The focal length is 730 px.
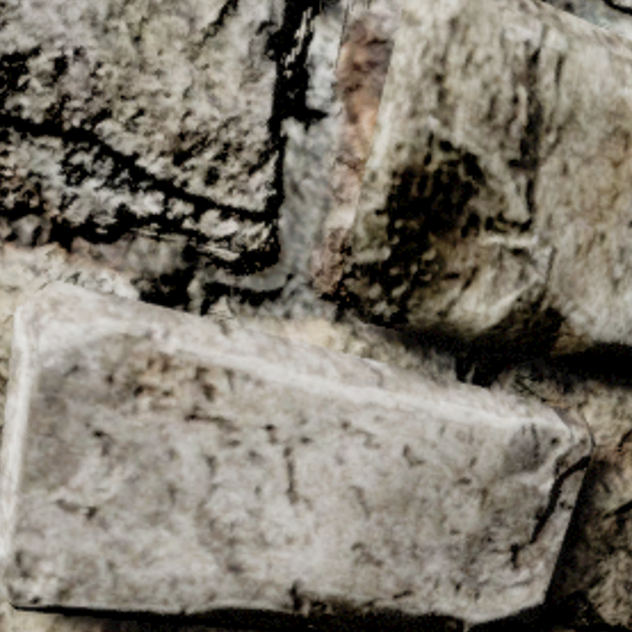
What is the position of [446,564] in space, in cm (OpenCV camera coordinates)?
(25, 49, 136)

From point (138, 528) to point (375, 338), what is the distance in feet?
1.71

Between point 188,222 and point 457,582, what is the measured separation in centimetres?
82

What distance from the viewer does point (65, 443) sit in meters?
1.24

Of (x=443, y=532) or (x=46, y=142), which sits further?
(x=443, y=532)

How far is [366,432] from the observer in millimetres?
1301

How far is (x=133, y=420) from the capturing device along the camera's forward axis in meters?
1.25

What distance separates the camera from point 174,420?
126cm

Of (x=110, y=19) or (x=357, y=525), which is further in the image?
(x=357, y=525)

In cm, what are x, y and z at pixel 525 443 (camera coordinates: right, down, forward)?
(41, 25, 135)

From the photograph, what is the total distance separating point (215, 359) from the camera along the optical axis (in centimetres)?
125

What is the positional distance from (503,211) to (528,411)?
39cm

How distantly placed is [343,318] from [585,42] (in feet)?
2.04

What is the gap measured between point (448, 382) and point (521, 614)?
0.52m

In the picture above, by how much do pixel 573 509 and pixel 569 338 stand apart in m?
0.39

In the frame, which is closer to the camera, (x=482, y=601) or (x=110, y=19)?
(x=110, y=19)

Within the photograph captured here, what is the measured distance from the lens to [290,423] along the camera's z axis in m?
1.28

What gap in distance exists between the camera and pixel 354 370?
1324 mm

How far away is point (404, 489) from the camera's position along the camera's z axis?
1.32 m

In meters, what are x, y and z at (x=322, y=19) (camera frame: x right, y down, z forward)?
(0.03, -0.45, 1.27)

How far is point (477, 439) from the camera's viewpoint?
4.36ft
